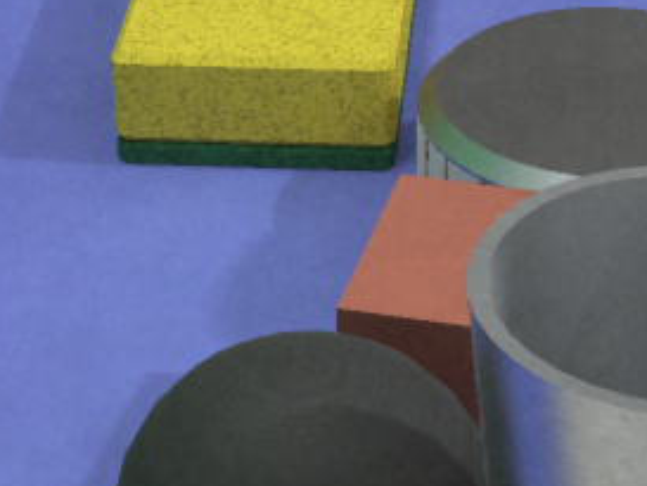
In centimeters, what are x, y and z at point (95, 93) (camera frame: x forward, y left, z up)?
(63.3, 5.6, 3.7)

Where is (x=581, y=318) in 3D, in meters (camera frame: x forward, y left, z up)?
(0.399, -0.040, -0.012)

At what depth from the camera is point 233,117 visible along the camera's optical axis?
1.946 ft

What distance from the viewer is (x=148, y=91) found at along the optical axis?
1.941 feet

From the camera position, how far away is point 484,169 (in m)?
0.54

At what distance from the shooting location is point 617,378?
1.336 ft

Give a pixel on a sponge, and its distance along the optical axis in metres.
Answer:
[271, 27], 0.598 metres

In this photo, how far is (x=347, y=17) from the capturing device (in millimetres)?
601

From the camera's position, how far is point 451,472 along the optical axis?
41.5 centimetres

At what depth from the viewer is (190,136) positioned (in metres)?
0.60

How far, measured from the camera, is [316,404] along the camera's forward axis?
0.41m
